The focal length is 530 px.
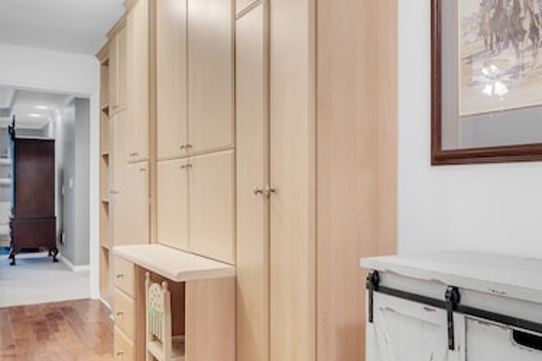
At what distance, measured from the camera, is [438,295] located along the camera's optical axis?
128 cm

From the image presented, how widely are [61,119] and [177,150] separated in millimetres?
6582

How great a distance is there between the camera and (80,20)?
4.63 metres

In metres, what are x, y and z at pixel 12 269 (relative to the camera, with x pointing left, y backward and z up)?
(3.59, -7.98, -1.26)

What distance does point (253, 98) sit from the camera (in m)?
2.23

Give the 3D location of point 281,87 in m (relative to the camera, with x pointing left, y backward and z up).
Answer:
(-0.04, -2.03, 0.36)

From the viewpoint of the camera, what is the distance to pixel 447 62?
173cm

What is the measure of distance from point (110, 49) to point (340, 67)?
3.46 meters

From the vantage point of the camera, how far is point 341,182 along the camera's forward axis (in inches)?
73.7

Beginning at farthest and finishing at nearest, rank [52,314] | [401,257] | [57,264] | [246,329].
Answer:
[57,264] > [52,314] > [246,329] > [401,257]

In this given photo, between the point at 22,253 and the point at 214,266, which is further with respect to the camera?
the point at 22,253

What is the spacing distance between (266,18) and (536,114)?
1142 millimetres

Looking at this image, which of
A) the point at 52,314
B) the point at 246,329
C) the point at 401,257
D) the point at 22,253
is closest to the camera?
the point at 401,257

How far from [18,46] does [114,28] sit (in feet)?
4.83

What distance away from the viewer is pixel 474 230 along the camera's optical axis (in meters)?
1.63

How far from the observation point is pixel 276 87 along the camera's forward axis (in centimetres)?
206

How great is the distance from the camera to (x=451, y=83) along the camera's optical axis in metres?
1.71

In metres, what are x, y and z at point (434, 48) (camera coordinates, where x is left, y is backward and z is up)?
(-0.57, -1.78, 0.46)

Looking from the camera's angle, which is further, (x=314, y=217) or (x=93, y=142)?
(x=93, y=142)

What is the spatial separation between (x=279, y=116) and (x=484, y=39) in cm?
80

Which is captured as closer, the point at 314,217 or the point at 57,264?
the point at 314,217

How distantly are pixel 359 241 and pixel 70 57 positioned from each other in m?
4.71

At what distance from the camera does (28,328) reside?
4.59 meters
